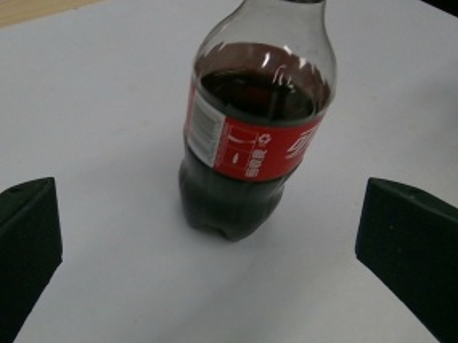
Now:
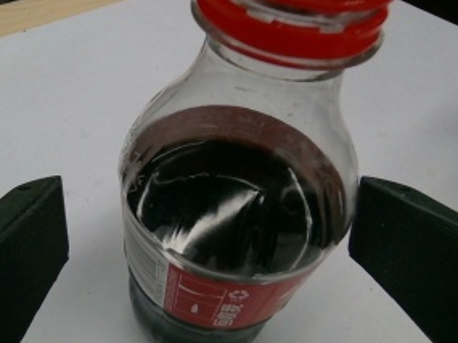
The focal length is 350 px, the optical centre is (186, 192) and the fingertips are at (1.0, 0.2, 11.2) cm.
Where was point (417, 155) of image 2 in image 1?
[401, 114]
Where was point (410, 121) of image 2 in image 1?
[399, 89]
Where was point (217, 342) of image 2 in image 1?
[246, 199]
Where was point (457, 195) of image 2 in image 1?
[431, 145]
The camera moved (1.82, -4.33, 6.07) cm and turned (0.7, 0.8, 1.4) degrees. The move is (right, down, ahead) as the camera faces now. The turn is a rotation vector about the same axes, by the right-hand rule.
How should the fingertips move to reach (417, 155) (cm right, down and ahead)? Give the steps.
Same point in image 1: (401, 114)
Lens distortion: small
Corrected for the turn = (401, 114) rotated by (-0.7, -0.8, -1.4) degrees = (392, 114)
Shift in y = 114 - 155 = -41 px
Pixels from centre = 114 - 192 = -78 px
Depth = (focal length × move down - pixels from centre × move ahead) / shift = (350 × (-4.33) - (-78) × 6.07) / (-41) = (-1515.5 - (-473.46)) / (-41) = -1042.04 / (-41) = 25.4 cm
Right of the camera = (x - centre x) × depth / focal length = (417 - 186) × 25.4 / 350 = 16.8 cm
Down from the camera = (y - centre y) × depth / focal length = (155 - 192) × 25.4 / 350 = -2.7 cm
Offset = (right, down, depth) - fingertips = (16.8, -2.7, 25.4) - (1.0, 0.2, 11.2) = (15.8, -2.9, 14.2) cm
Is that point where the fingertips would close? no
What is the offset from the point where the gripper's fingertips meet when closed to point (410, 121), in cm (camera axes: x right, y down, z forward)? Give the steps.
Same point in image 1: (399, 89)
Lens distortion: small
Corrected for the turn = (399, 89) rotated by (-0.7, -0.8, -1.4) degrees = (389, 89)
Shift in y = 89 - 121 = -32 px
Pixels from centre = 89 - 192 = -103 px
Depth = (focal length × move down - pixels from centre × move ahead) / shift = (350 × (-4.33) - (-103) × 6.07) / (-32) = (-1515.5 - (-625.21)) / (-32) = -890.29 / (-32) = 27.8 cm
Right of the camera ≈ 18.0 cm
Down from the camera ≈ -5.7 cm
Offset = (right, down, depth) - fingertips = (18.0, -5.7, 27.8) - (1.0, 0.2, 11.2) = (17.0, -5.9, 16.6) cm
Is that point where the fingertips would close? no
